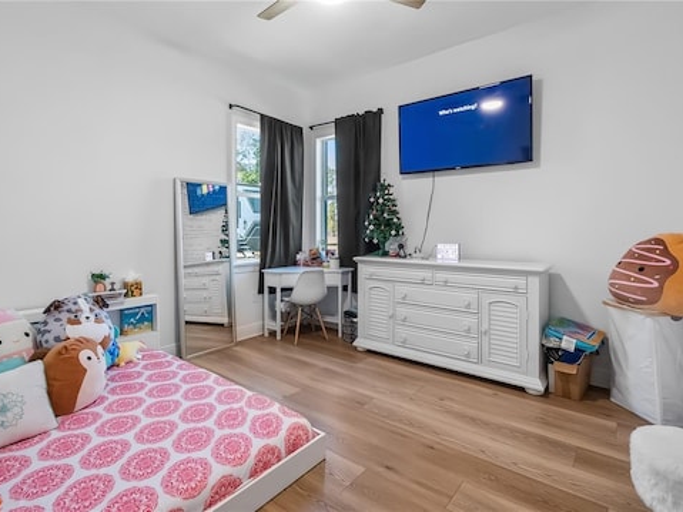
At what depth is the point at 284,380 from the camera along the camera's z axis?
2.86 metres

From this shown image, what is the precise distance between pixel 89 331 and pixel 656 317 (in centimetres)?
327

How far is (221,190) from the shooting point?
11.9 feet

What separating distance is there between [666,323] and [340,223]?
2747mm

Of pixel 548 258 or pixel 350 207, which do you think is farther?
pixel 350 207

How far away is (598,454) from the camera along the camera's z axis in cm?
197

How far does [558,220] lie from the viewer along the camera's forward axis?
3.01 meters

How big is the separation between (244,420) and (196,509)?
474 mm

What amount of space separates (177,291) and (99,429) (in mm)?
1817

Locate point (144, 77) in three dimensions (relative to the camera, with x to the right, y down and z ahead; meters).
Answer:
(-1.63, -1.47, 3.04)

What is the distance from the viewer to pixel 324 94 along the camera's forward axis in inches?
173

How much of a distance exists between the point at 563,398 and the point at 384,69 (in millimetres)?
3303

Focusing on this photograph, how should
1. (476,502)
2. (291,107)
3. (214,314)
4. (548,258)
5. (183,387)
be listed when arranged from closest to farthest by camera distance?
(476,502), (183,387), (548,258), (214,314), (291,107)

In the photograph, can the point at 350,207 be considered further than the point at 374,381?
Yes

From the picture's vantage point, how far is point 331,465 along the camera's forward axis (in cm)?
183

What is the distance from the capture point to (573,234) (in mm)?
2952

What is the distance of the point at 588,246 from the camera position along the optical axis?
114 inches

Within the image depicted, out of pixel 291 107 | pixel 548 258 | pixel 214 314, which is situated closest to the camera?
pixel 548 258

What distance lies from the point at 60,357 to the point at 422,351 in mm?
2517

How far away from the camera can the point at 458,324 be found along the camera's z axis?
301 centimetres

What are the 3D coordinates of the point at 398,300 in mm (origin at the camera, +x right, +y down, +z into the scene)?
(487, 386, 3326)

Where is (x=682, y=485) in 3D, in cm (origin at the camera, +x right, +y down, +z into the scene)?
(101, 68, 118)
